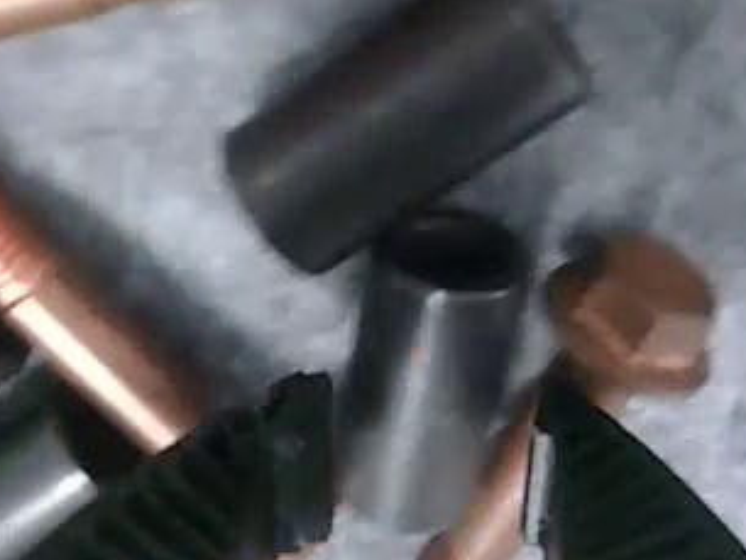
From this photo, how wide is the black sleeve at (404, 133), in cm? 1.7
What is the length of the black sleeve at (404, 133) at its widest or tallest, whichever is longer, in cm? 3.5
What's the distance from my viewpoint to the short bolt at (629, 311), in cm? 11.8
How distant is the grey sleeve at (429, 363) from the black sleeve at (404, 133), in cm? 2.7
